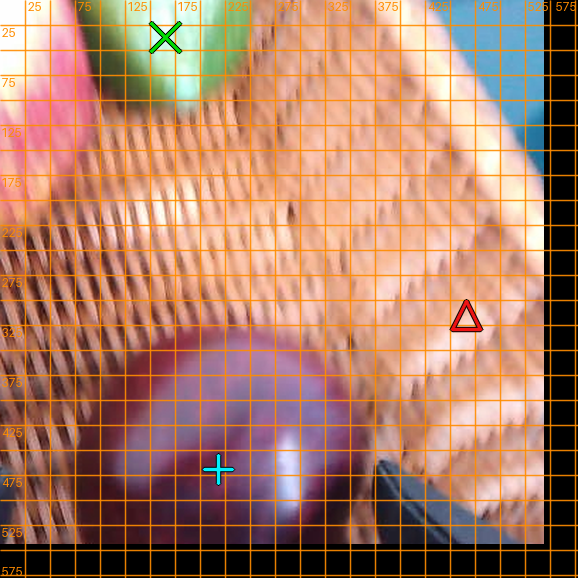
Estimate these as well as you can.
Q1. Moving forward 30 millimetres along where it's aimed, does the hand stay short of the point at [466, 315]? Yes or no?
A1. yes

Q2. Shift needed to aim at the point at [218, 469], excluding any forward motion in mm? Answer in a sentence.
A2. To face the point at [218, 469] head-on, the hand should translate 3 millimetres right and 6 millimetres up.

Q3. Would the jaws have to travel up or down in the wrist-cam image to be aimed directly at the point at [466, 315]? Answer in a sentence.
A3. In my own camera frame, to point at the point at [466, 315] I have to go up.

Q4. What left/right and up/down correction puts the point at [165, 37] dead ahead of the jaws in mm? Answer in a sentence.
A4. In the plane at right angles to the fingers, the tool must move to align with the point at [165, 37] by 9 millimetres left and 83 millimetres up.

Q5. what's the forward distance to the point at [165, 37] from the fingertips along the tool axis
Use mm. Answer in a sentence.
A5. In the pointing direction, the distance still to close between the jaws and the point at [165, 37] is 78 millimetres.

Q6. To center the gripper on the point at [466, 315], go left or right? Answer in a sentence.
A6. Relative to my fingers, the point at [466, 315] is on my right.

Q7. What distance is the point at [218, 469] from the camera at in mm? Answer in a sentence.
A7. The point at [218, 469] sits 116 millimetres from the camera.

